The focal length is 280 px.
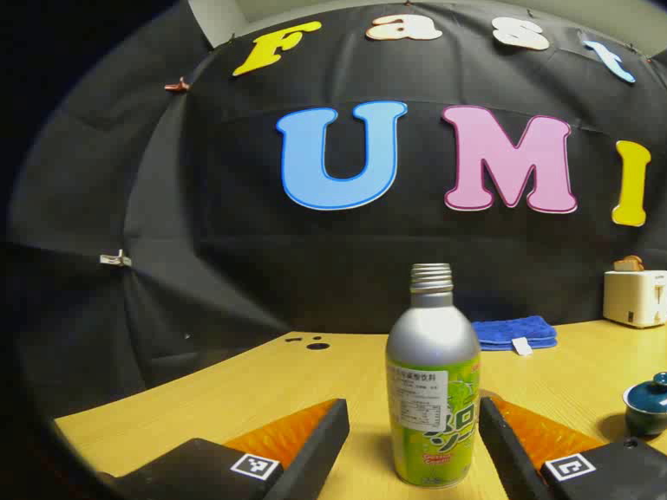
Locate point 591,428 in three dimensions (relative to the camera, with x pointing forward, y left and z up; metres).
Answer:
(0.117, -0.226, -0.193)

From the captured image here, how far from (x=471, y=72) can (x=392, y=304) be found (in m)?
0.694

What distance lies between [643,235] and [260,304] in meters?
1.093

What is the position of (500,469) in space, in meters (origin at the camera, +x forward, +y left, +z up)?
(0.056, -0.053, -0.092)

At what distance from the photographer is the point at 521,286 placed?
531mm

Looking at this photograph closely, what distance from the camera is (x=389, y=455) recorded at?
0.578 ft

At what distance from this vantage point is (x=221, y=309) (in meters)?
0.677

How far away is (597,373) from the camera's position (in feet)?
0.721

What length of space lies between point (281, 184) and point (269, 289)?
288 millimetres

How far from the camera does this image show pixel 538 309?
527 mm

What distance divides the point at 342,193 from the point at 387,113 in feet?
0.766

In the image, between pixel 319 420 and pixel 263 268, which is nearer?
pixel 319 420

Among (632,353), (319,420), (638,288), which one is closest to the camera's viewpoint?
(319,420)

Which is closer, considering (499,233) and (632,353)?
(632,353)

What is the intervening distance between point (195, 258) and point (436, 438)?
700mm

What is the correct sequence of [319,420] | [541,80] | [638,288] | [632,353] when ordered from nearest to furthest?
[319,420]
[632,353]
[638,288]
[541,80]

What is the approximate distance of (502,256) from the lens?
534 millimetres

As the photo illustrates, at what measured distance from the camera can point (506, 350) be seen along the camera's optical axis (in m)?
0.420

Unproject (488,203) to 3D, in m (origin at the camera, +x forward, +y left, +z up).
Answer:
(0.517, -0.323, 0.122)

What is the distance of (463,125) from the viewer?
50.9 cm

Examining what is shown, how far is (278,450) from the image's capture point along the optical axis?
7.4 centimetres

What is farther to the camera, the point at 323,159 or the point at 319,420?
the point at 323,159

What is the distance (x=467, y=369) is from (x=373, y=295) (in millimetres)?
504
